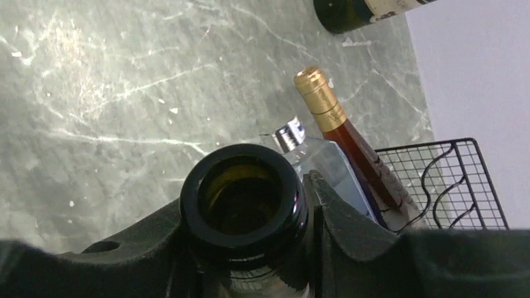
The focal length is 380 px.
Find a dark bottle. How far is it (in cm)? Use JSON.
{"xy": [244, 209], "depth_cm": 12.0}
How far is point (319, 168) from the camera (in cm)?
31.1
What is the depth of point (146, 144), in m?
0.286
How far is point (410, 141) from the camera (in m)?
0.605
